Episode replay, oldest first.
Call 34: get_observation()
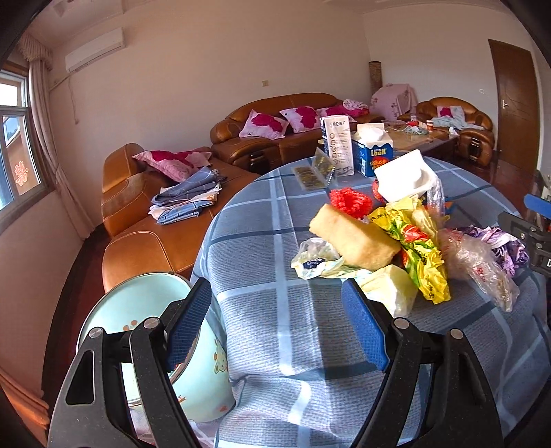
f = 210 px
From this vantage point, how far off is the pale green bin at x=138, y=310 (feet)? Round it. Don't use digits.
one foot
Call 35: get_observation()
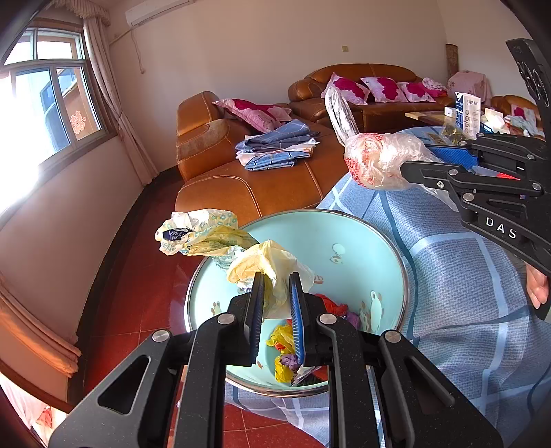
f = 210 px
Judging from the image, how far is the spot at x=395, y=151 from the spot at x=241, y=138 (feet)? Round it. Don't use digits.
four feet
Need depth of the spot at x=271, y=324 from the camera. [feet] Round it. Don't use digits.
one foot
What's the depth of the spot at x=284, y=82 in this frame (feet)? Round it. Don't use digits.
seven feet
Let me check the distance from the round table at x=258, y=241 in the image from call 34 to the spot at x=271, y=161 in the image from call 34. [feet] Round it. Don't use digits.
six feet
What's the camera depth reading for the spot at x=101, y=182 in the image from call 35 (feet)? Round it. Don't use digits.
four feet
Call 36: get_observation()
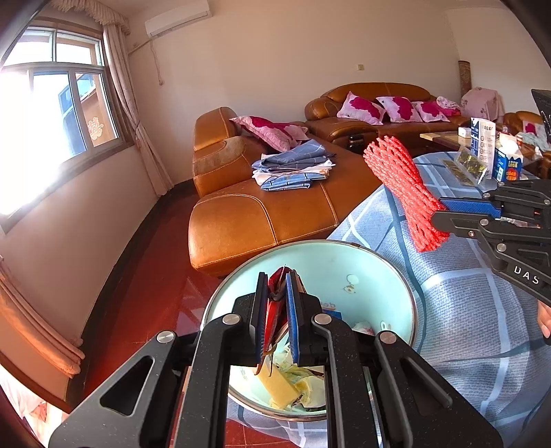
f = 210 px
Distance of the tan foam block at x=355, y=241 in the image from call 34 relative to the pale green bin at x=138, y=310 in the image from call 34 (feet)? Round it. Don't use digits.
one foot
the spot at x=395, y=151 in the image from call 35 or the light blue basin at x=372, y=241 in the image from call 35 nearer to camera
the spot at x=395, y=151 in the image from call 35
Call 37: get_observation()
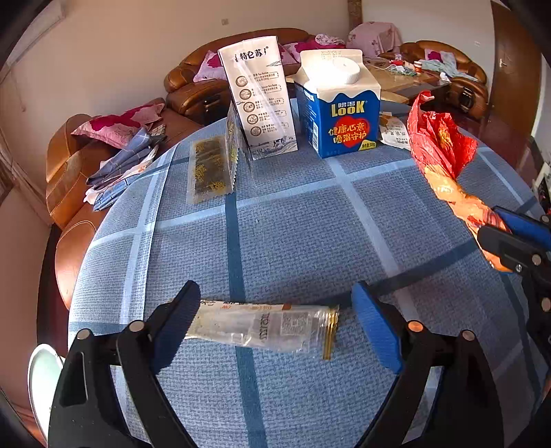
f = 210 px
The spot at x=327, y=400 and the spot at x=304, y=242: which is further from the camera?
the spot at x=304, y=242
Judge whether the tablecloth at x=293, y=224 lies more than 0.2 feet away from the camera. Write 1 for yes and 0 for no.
1
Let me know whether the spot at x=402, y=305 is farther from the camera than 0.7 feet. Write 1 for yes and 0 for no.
0
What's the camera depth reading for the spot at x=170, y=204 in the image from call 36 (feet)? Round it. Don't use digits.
seven feet
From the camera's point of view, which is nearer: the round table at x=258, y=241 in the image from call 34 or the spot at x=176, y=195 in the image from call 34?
the round table at x=258, y=241 in the image from call 34
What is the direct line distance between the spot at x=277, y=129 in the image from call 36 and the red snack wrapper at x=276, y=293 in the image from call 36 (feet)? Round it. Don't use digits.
five feet
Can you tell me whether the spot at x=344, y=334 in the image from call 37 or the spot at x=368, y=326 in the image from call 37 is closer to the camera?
the spot at x=368, y=326 in the image from call 37
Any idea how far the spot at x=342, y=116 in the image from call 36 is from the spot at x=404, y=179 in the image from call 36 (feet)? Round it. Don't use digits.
seven feet
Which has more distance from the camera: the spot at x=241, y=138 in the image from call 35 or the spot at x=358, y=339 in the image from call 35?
the spot at x=241, y=138 in the image from call 35
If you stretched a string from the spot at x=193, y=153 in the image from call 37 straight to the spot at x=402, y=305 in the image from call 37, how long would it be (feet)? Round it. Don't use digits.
one foot
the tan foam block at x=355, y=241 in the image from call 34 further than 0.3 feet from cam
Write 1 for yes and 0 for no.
1
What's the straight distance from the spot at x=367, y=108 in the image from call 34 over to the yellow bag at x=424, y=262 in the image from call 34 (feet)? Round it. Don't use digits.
ten feet
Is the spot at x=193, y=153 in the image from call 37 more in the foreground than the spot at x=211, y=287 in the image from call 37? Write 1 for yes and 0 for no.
0
